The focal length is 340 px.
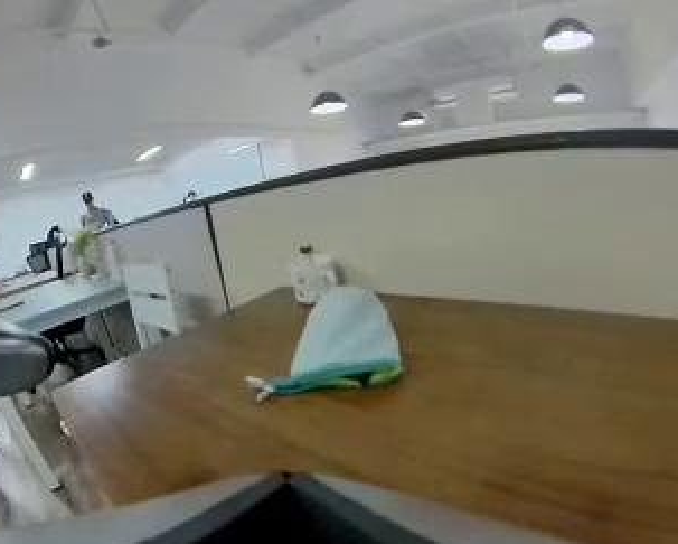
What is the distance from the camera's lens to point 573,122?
4.580 metres

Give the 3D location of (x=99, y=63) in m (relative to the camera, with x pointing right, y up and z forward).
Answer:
(-2.800, 2.628, 3.193)

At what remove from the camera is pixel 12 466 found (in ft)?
3.523

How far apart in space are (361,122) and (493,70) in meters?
2.376

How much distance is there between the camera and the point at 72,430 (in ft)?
1.065

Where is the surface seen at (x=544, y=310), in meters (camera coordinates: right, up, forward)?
(0.348, -0.058, 0.531)

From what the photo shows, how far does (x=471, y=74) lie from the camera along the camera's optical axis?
5126 millimetres

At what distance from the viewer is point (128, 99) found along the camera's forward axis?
3567mm

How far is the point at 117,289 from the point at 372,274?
112.9cm

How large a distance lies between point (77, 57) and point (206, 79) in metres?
1.708

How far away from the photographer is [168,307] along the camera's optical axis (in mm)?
983

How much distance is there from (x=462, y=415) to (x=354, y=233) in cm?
47.6

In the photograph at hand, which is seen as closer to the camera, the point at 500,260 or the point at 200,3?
the point at 500,260

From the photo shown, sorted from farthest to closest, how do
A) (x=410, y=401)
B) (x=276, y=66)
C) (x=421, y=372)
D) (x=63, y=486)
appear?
1. (x=276, y=66)
2. (x=63, y=486)
3. (x=421, y=372)
4. (x=410, y=401)

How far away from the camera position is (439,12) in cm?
404.8

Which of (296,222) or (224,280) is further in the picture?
(224,280)

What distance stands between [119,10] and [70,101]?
1221 millimetres

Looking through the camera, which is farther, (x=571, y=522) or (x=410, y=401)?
(x=410, y=401)

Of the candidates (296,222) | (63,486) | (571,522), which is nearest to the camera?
(571,522)

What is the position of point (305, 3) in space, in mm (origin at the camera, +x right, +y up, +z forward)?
(-333, 3406, 3705)

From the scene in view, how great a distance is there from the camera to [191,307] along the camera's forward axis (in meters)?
1.237

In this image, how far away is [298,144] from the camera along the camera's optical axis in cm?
539.7

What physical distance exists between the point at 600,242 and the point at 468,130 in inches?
227.54
